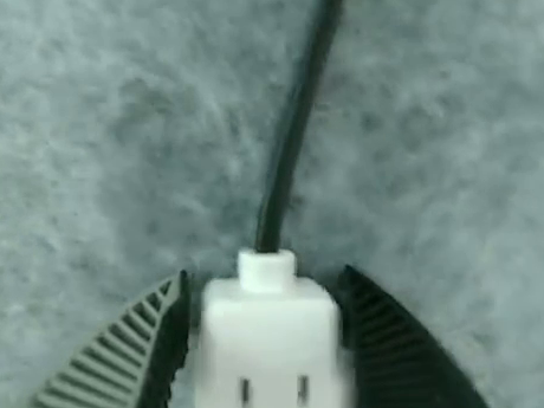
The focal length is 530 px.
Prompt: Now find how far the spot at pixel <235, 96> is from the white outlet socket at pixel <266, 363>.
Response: 54 millimetres

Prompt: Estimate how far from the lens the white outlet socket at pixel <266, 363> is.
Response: 105 millimetres

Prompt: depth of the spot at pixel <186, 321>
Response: 116 millimetres

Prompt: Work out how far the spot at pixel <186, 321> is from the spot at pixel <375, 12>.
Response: 76 millimetres

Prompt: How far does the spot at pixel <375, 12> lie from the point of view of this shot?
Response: 110 millimetres

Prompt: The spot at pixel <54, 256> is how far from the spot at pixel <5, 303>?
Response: 15 millimetres

